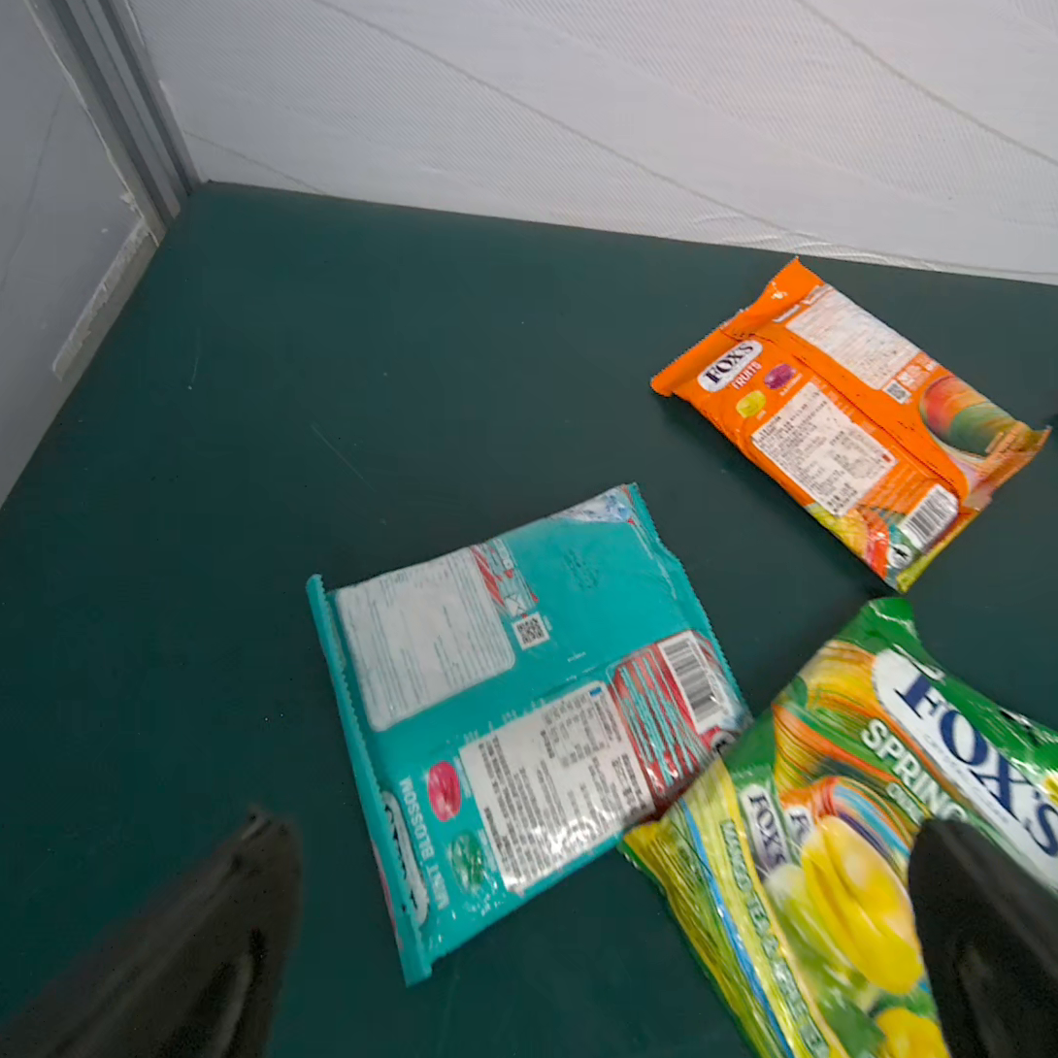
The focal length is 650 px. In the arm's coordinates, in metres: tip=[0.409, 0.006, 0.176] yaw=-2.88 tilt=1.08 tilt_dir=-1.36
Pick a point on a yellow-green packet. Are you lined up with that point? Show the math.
Yellow-green packet: pixel (892, 810)
Going straight down, the gripper lands at: (563, 926)
Offset right in the image ≈ 0.118 m
Offset up in the image ≈ 0.032 m
Image right, in the arm's axes = (cos(yaw), sin(yaw)) = (cos(-2.88), sin(-2.88)) = (-0.966, -0.259)
Image up, in the arm's axes = (-sin(yaw), cos(yaw)) = (0.259, -0.966)
Move = offset right × image right + offset up × image up = 0.118 × (-0.966, -0.259) + 0.032 × (0.259, -0.966) = (-0.106, -0.061) m
Goal = tip + move = (0.409, 0.006) + (-0.106, -0.061) = (0.303, -0.055) m
Length of the move = √((-0.106)² + (-0.061)²) = 0.122 m
Lined up (within 0.02 m)? 0.122 ≥ 0.02, so no
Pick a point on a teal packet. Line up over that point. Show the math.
Teal packet: pixel (519, 712)
Going straight down, the gripper lands at: (563, 926)
Offset right in the image ≈ -0.019 m
Offset up in the image ≈ 0.063 m
Image right, in the arm's axes = (cos(yaw), sin(yaw)) = (cos(-2.88), sin(-2.88)) = (-0.966, -0.259)
Image up, in the arm's axes = (-sin(yaw), cos(yaw)) = (0.259, -0.966)
Move = offset right × image right + offset up × image up = -0.019 × (-0.966, -0.259) + 0.063 × (0.259, -0.966) = (0.035, -0.056) m
Goal = tip + move = (0.409, 0.006) + (0.035, -0.056) = (0.444, -0.050) m
Length of the move = √(0.035² + (-0.056)²) = 0.066 m
Lined up before the move (within 0.02 m)? 0.066 ≥ 0.02, so no
